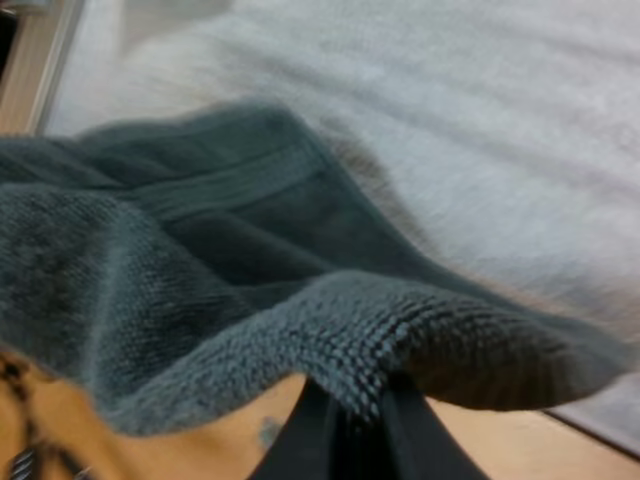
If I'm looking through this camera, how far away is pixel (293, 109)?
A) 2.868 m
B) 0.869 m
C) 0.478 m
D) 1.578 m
C
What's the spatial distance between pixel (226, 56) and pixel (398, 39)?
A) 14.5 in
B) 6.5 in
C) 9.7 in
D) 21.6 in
B
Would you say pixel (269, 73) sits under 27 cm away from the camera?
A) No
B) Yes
A
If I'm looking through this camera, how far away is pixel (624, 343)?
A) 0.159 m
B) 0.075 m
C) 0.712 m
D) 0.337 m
D
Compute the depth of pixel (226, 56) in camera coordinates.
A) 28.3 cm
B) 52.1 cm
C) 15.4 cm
B
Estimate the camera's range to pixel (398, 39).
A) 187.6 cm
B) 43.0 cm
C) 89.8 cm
B
